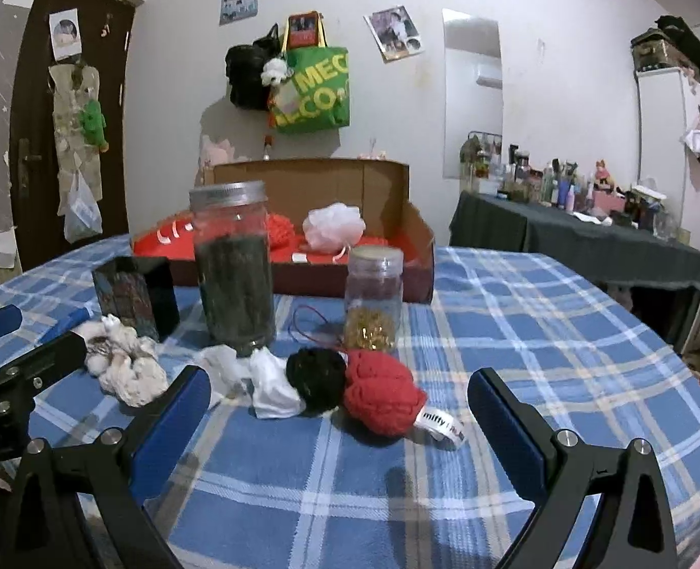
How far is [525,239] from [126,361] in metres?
0.89

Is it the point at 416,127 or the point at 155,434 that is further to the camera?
the point at 416,127

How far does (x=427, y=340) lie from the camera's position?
0.844ft

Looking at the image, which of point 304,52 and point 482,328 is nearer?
point 482,328

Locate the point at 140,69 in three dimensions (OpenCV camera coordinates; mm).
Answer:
(-1193, -1236, 1180)

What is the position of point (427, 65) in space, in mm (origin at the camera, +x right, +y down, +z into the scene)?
(372, -1010, 1170)

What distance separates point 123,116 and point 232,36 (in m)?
0.80

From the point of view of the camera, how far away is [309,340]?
0.834 feet

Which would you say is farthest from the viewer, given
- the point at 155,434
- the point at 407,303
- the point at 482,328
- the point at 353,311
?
the point at 407,303

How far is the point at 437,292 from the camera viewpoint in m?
0.35

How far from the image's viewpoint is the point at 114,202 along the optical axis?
1.37 meters

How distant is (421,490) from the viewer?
0.416 feet

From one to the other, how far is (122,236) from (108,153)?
1.20 metres

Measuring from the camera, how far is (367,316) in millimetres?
227

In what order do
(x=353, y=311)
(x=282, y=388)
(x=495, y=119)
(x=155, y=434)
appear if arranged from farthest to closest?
(x=495, y=119) > (x=353, y=311) > (x=282, y=388) > (x=155, y=434)

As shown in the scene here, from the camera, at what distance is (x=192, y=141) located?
1356 mm

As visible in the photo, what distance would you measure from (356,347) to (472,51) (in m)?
1.57

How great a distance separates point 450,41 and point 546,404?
1586 mm

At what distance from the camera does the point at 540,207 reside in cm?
108.4

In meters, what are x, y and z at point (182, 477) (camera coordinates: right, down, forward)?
(-0.084, 0.100, 0.122)

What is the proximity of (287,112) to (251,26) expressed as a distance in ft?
2.05

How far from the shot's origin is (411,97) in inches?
48.76

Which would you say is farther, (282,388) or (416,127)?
(416,127)
